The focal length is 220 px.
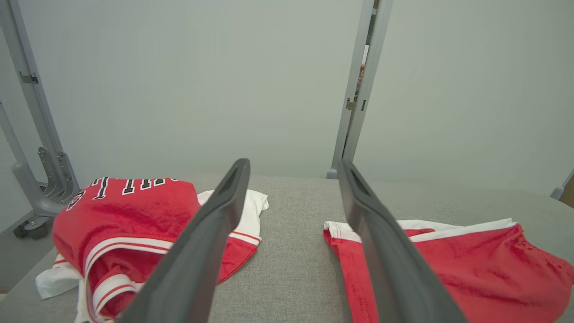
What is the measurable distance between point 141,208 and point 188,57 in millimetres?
529

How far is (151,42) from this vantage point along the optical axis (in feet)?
2.011

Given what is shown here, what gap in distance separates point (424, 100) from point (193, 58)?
0.732m

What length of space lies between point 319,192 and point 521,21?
811 mm

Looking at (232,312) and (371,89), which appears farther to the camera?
(371,89)

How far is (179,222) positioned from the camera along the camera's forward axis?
0.264 m

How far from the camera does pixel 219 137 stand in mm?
745

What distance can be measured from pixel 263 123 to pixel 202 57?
265 mm

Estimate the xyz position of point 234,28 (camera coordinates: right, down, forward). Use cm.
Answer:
(-14.5, -35.3, 60.6)

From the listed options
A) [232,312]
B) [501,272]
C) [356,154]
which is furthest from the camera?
[356,154]

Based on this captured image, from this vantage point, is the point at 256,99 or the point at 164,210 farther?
the point at 256,99

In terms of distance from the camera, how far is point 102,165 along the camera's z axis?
779 millimetres

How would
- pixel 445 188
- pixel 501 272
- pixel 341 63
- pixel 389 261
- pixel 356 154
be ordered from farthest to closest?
pixel 356 154, pixel 341 63, pixel 445 188, pixel 501 272, pixel 389 261

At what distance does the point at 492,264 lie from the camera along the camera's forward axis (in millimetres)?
268

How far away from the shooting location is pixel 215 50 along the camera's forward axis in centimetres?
62.8

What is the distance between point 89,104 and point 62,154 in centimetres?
23.9

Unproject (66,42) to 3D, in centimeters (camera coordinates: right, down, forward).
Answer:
(-64.2, -32.7, 60.1)

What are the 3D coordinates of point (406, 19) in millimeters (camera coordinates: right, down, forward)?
(340, -384, 604)

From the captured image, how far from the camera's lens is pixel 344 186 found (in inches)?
3.82

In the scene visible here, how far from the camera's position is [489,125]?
74.8 centimetres

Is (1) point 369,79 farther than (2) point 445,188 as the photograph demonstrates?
Yes

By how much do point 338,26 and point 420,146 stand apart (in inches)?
19.82

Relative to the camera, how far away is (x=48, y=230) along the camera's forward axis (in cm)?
69.8
